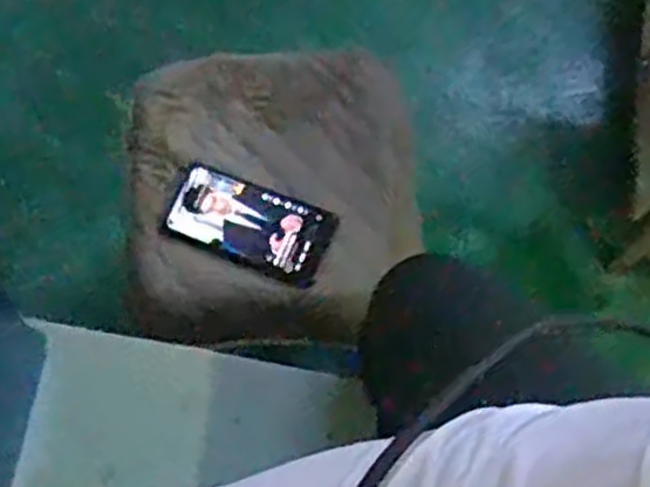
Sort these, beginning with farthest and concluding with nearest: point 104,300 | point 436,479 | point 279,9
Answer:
point 279,9, point 104,300, point 436,479

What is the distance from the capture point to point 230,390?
71.3 centimetres

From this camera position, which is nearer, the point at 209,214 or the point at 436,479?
the point at 436,479

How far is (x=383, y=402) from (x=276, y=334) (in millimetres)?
154

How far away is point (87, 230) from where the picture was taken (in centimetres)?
82.9

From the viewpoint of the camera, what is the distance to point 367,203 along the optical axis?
859mm

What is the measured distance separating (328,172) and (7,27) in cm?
34.7

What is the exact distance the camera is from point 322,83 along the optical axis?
905mm

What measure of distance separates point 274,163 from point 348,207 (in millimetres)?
92

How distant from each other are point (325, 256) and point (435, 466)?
0.60 m

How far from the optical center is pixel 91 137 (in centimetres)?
85.6

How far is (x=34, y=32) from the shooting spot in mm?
842

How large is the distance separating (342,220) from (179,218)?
164 mm

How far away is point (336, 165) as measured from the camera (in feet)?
2.89

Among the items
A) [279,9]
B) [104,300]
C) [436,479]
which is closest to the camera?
[436,479]

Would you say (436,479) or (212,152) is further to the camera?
(212,152)

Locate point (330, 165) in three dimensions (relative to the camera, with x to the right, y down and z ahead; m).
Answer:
(0.006, -0.081, 0.881)

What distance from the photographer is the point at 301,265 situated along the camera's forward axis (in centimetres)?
83.7

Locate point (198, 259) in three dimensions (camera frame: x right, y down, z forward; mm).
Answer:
(-126, 16, 839)

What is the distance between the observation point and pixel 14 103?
32.91 inches

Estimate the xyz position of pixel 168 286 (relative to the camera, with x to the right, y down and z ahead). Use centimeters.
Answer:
(-15.4, 4.2, 83.1)

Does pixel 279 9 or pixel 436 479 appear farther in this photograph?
pixel 279 9

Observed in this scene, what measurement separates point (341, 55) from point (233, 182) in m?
0.18
